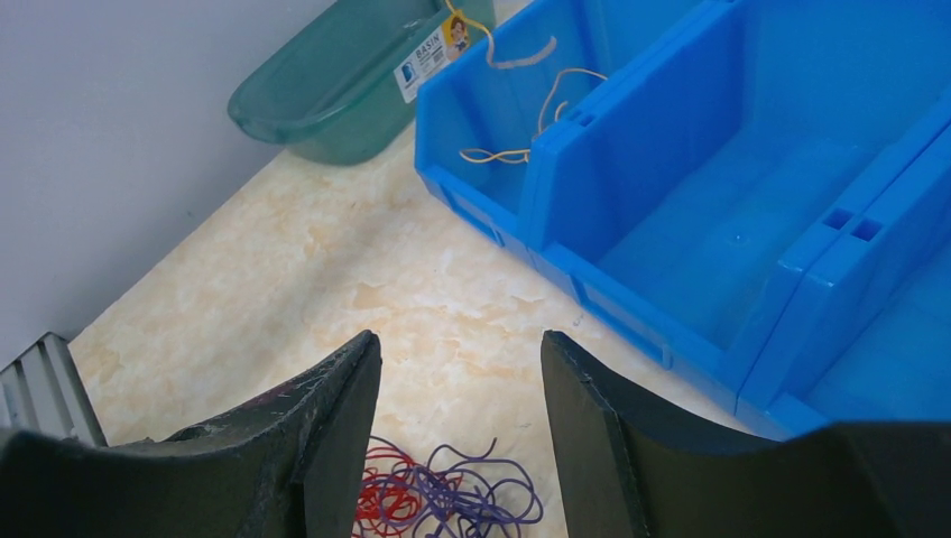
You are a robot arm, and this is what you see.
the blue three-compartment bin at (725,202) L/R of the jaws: right
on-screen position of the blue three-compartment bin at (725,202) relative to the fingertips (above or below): above
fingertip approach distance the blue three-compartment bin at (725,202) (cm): 18
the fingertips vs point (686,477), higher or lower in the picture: higher
